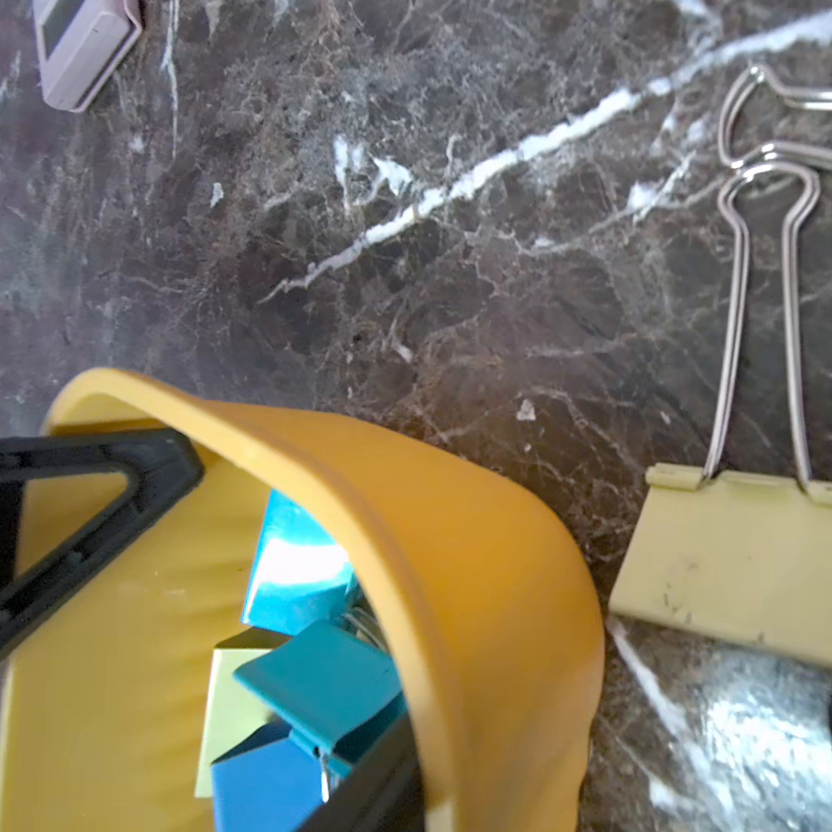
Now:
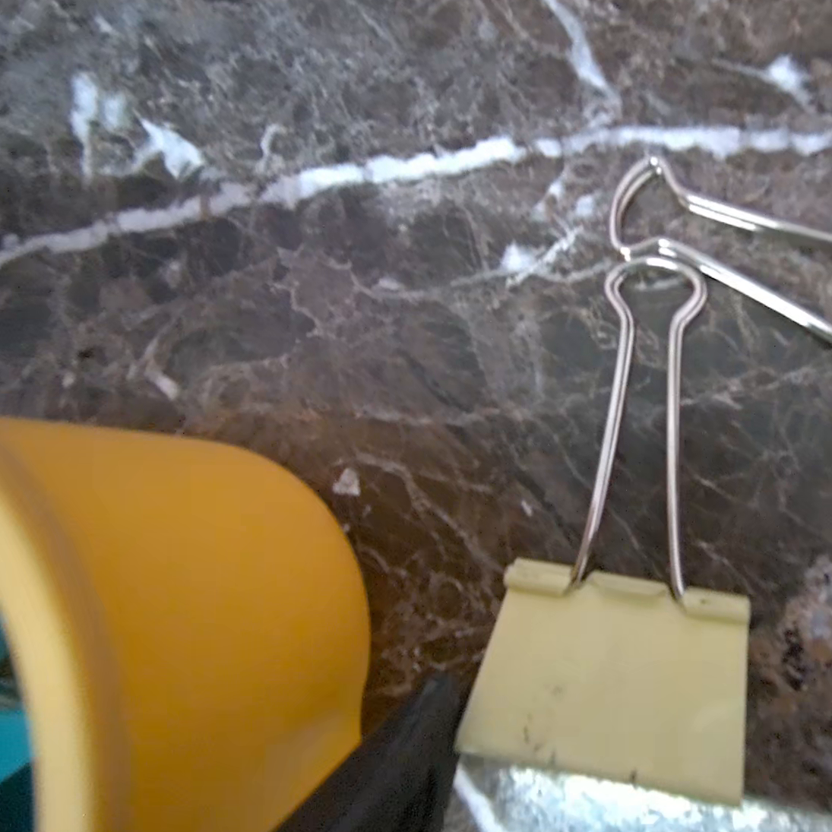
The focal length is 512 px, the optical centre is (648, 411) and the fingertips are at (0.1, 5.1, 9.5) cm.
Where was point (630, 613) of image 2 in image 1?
[758, 503]
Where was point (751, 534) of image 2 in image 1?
out of view
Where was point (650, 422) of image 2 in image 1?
[772, 323]
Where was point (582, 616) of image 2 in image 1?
[713, 506]
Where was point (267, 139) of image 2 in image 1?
[450, 148]
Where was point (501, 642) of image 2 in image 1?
[643, 527]
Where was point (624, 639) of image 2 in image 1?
[753, 526]
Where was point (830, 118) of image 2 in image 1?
out of view
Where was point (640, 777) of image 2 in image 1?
[767, 640]
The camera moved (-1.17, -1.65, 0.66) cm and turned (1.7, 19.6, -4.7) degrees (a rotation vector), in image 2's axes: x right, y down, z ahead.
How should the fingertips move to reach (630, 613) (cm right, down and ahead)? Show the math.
In image 1: (758, 503)
Lens distortion: small, but non-square pixels can throw off triangulation
Depth by eye ≈ 10.3 cm
Right of the camera ≈ -0.3 cm
Down from the camera ≈ 3.8 cm
From the fingertips = (right, down, depth) − fingertips = (-0.3, 3.8, 10.3) − (0.1, 5.1, 9.5) = (-0.4, -1.3, 0.8) cm
Would the fingertips close on that exact spot? maybe
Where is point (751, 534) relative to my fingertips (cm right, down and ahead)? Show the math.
In image 1: out of view, so can't triangulate
Depth by eye ≈ 11.0 cm
Right of the camera = (x − centre x) × depth / focal length = (751 − 648) × 11.0 / 512 = 2.2 cm
Down from the camera = (y − centre y) × depth / focal length = (534 − 411) × 11.0 / 512 = 2.6 cm
From the fingertips = (right, down, depth) − fingertips = (2.2, 2.6, 11.0) − (0.1, 5.1, 9.5) = (2.1, -2.5, 1.5) cm
Would the fingertips close on that exact spot? no
